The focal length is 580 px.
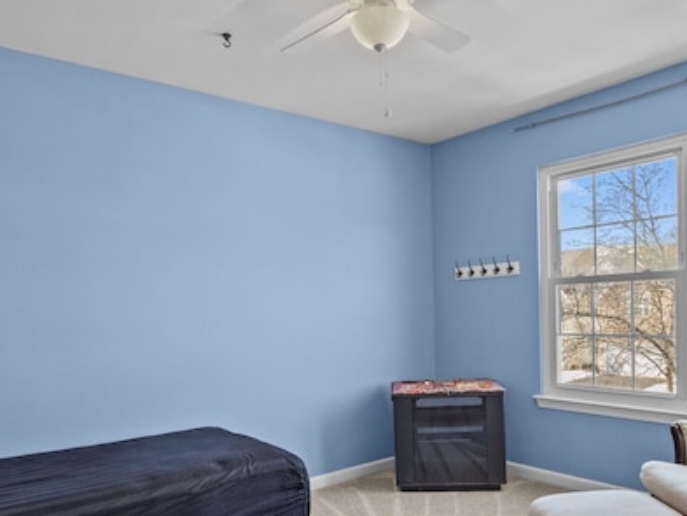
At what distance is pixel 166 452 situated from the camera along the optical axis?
2.67m

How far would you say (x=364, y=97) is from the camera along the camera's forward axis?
142 inches

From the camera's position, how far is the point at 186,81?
3.34 meters

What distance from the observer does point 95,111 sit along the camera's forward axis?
10.3 feet

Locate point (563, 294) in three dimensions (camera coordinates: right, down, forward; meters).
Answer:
(1.48, 0.25, 3.84)

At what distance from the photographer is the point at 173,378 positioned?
3.26m

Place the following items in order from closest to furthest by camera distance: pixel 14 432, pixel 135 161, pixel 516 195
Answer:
pixel 14 432
pixel 135 161
pixel 516 195

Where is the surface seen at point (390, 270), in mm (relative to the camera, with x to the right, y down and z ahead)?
(360, 100, 4353)

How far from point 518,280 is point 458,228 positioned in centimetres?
66

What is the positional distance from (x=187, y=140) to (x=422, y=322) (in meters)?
2.20

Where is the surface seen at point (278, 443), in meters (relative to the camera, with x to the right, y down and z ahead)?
(-0.41, 1.18, 3.64)

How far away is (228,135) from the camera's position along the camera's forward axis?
3.60 meters

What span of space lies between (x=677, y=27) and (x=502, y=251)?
176 centimetres

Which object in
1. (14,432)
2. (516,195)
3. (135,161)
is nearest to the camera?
(14,432)

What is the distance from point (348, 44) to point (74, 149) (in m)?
1.48

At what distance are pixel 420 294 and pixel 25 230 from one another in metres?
2.73

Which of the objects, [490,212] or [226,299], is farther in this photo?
[490,212]

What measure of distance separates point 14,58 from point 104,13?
66cm

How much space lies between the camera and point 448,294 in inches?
176

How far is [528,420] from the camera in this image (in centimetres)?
385

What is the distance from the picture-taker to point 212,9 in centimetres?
255

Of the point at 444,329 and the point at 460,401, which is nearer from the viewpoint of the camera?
the point at 460,401

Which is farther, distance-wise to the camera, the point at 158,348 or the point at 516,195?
the point at 516,195
